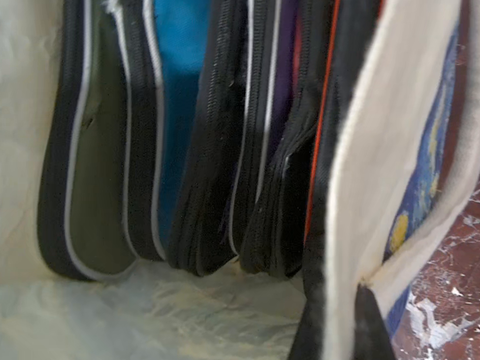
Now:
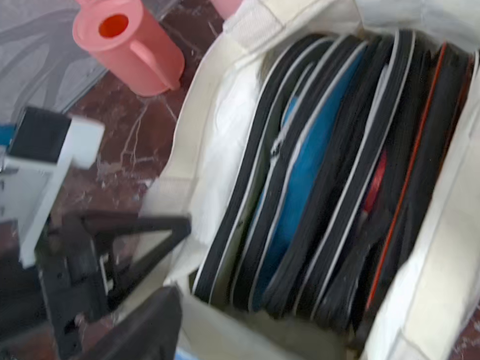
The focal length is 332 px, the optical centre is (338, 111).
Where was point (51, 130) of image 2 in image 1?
moved
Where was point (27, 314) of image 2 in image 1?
moved
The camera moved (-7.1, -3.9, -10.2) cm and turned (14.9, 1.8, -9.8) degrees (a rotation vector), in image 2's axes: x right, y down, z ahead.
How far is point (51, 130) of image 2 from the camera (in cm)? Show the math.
Same point in image 1: it moved, so can't triangulate
Depth: about 21.4 cm
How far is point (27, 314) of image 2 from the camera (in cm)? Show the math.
Same point in image 1: it moved, so can't triangulate
Depth: about 20.9 cm
